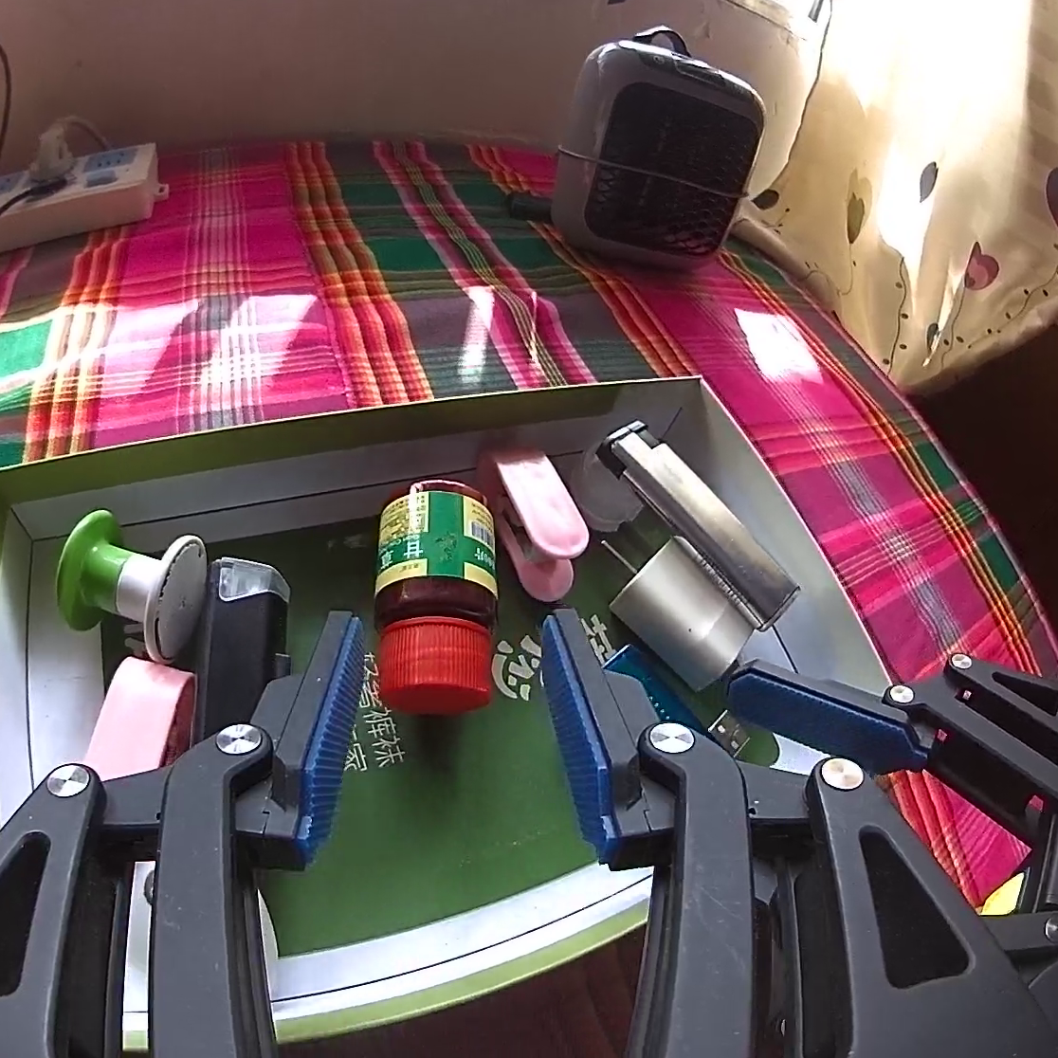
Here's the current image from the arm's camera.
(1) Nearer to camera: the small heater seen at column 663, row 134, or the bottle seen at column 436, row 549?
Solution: the bottle
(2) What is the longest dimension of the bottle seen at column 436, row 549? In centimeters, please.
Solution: around 6.0 cm
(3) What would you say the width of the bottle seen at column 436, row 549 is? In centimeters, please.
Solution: around 3.0 cm
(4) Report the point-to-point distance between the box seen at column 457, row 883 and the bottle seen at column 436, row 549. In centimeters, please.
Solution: around 8.6 cm
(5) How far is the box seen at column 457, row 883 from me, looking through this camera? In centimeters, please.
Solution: around 12.0 cm
